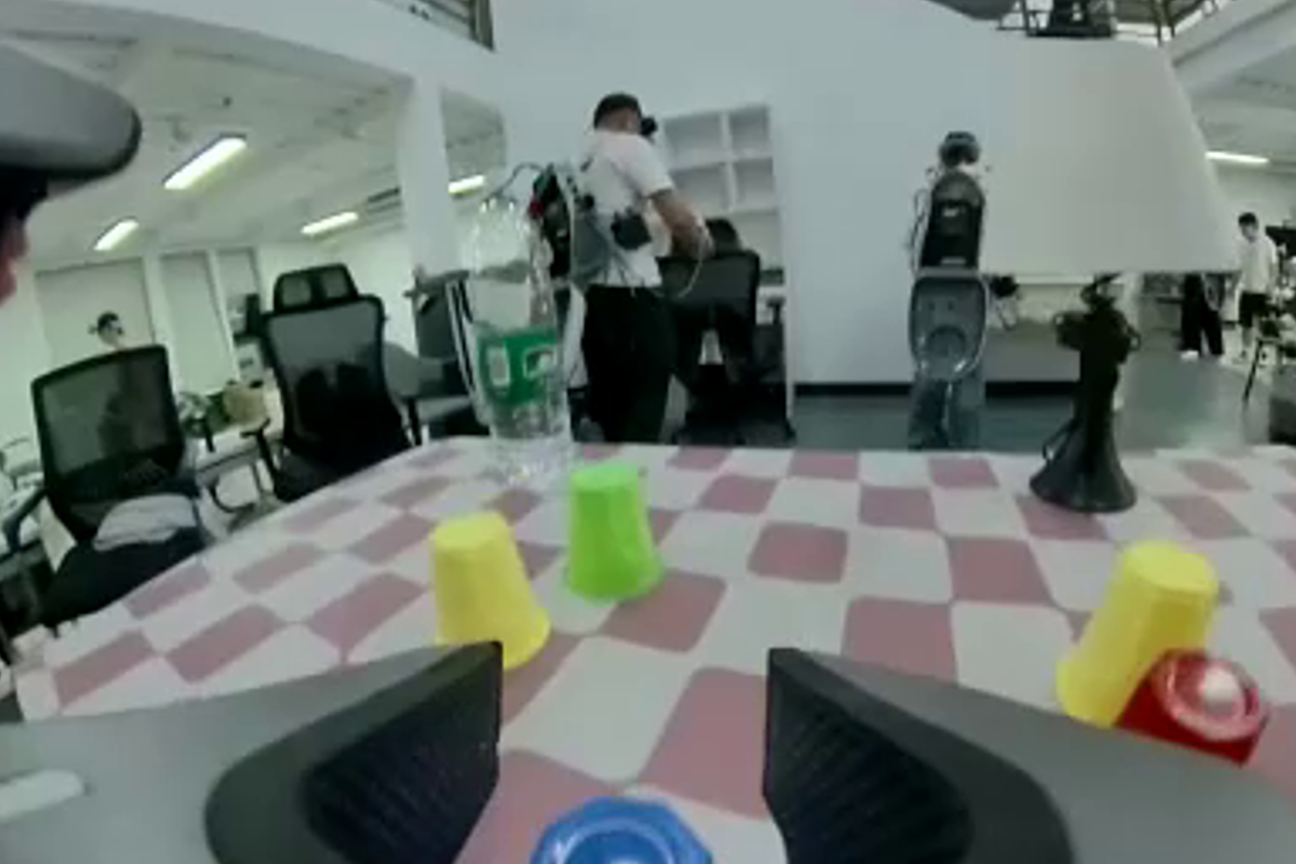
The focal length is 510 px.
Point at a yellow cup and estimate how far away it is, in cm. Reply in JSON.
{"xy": [484, 595], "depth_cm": 26.4}
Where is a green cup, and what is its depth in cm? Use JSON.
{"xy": [612, 534], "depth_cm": 31.8}
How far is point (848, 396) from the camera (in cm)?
297.4
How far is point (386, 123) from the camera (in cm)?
320.9
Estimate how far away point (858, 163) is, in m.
2.570
